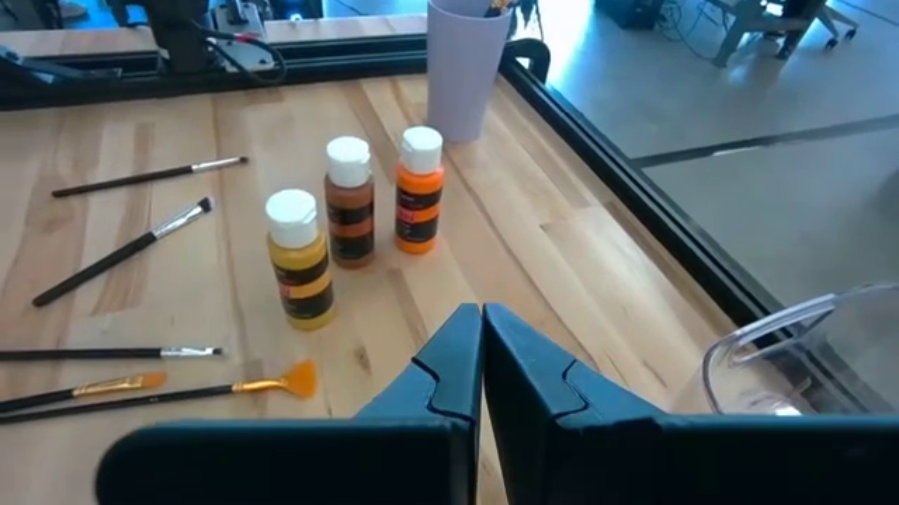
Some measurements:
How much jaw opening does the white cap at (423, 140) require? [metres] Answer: About 0.025 m.
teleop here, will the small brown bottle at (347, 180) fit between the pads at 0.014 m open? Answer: No.
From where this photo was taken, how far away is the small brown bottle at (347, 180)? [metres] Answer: About 0.290 m.
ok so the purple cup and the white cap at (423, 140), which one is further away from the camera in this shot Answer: The purple cup.
